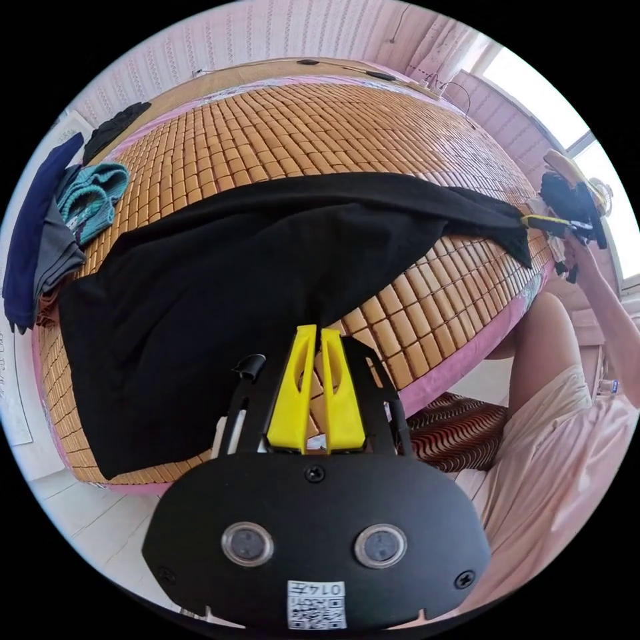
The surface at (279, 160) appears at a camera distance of 302 mm.
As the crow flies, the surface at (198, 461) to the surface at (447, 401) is 850 mm.
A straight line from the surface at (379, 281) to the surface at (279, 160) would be 342 mm long.
